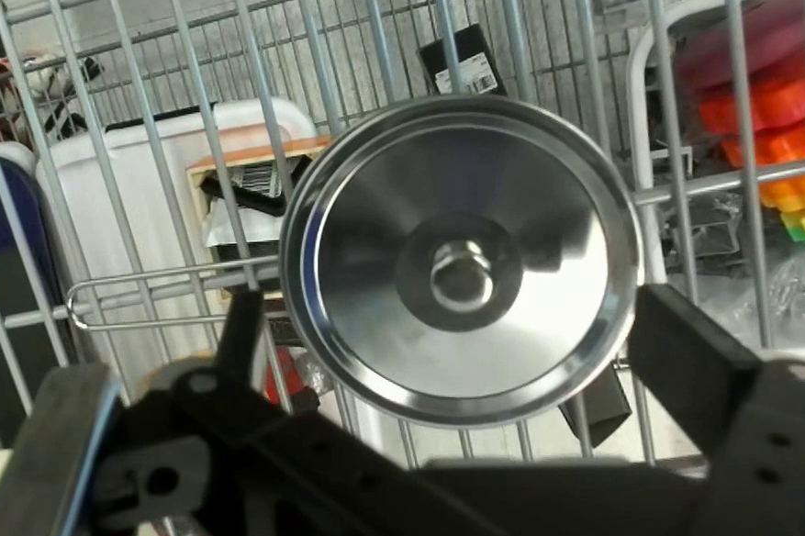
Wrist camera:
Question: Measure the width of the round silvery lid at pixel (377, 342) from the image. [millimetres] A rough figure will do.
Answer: 110 mm.

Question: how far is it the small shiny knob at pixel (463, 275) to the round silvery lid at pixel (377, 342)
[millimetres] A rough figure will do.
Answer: 36 mm.

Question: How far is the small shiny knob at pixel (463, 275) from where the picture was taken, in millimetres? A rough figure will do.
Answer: 208 mm.

